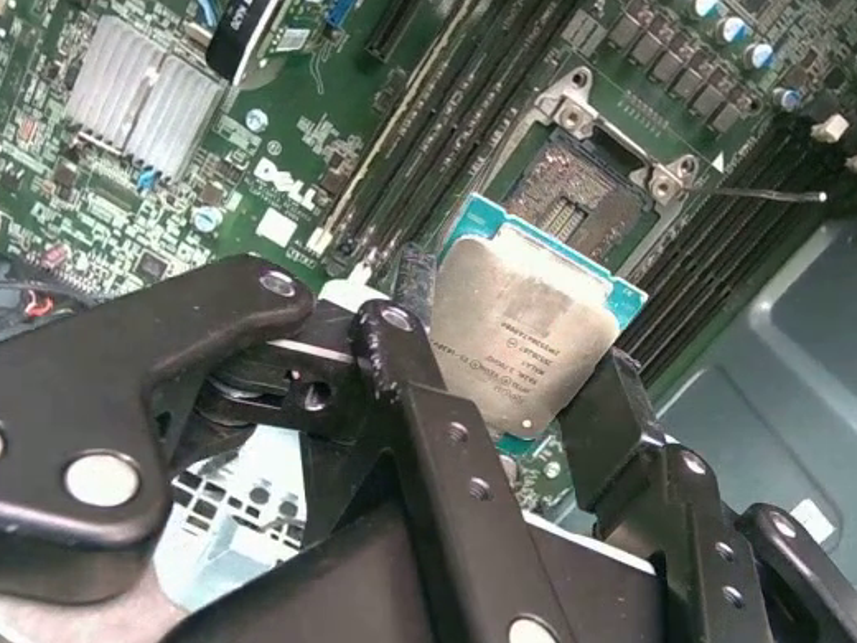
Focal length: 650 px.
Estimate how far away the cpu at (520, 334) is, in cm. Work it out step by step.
Physical size ≈ 4.1 cm
Endpoints: (436, 282), (589, 376)
Apparent size = √((589 − 436)² + (376 − 282)²) = 180 px
Distance from the camera = focal length × physical size ÷ apparent size = 650 × 4.1 ÷ 180 = 14.8 cm
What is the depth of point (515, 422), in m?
0.158
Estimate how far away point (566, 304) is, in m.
0.141
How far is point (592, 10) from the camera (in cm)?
23.7
